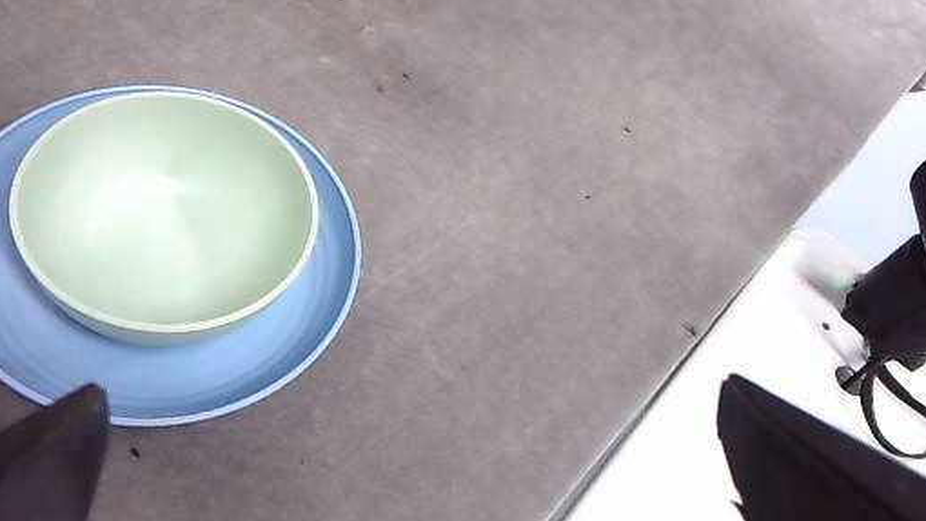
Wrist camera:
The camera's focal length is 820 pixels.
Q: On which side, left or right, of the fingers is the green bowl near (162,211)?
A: Left.
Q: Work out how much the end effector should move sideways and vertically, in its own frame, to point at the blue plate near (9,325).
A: 19.2 cm left / 11.9 cm down.
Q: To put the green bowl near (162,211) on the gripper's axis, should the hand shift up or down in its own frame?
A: Down.
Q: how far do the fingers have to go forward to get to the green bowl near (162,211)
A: 31.0 cm.
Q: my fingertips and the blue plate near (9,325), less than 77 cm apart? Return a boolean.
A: True
